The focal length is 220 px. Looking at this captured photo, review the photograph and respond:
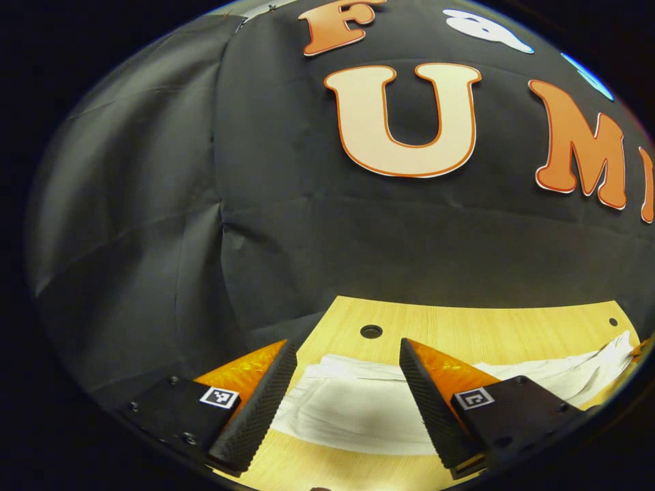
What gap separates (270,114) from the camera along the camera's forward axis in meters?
0.327

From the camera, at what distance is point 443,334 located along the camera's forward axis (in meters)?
0.336

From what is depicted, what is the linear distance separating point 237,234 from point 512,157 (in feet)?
1.722

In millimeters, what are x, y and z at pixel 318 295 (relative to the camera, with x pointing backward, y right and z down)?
(-456, -20, 122)

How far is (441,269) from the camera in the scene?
1.059ft

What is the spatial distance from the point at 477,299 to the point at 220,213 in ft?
1.764

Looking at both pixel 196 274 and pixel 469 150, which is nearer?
pixel 469 150

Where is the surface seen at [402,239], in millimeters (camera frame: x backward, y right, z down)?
(-332, 120, -12)

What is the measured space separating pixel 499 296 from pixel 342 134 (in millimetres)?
414

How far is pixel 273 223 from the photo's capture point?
417 mm

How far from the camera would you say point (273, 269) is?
46.2 cm

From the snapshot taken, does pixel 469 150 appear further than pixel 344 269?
No

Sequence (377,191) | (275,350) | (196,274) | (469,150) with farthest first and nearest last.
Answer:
(196,274)
(377,191)
(469,150)
(275,350)

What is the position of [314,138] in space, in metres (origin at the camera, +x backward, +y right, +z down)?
(-0.322, -0.025, -0.200)

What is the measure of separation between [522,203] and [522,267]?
12.4 cm

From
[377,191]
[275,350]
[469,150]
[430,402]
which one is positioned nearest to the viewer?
[430,402]

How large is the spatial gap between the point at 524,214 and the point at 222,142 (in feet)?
1.811

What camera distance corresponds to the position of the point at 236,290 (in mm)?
483

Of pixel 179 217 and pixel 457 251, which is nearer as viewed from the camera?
pixel 457 251

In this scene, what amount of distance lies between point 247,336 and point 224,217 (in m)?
0.360

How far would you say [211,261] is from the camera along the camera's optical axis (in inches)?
18.07

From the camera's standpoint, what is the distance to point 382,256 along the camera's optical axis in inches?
14.20

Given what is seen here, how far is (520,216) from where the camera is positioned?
0.230 m
